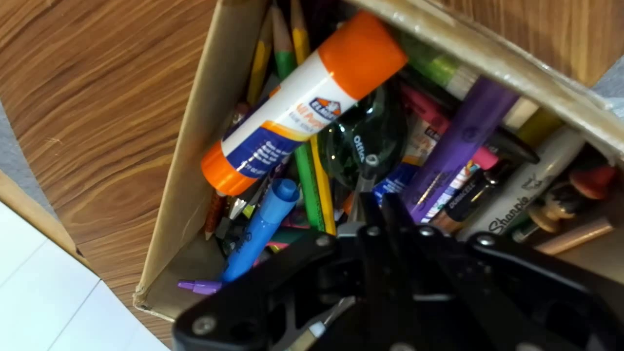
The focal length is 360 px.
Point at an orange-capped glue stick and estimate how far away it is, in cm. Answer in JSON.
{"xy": [358, 57], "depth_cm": 13.0}
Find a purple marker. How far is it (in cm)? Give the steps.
Pixel: (490, 99)
Endpoints: (440, 138), (468, 160)
Size in pixels = √((468 - 440)² + (160 - 138)²) = 36 px
Real size ≈ 1.6 cm
Depth = focal length · real size / size in pixels = 360 · 1.6 / 36 = 16.0 cm
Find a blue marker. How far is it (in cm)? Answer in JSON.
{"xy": [280, 199], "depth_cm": 19.7}
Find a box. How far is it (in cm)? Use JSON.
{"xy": [183, 256], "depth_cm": 26.5}
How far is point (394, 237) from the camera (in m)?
0.128
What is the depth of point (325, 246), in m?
0.116
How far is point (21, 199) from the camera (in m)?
1.750
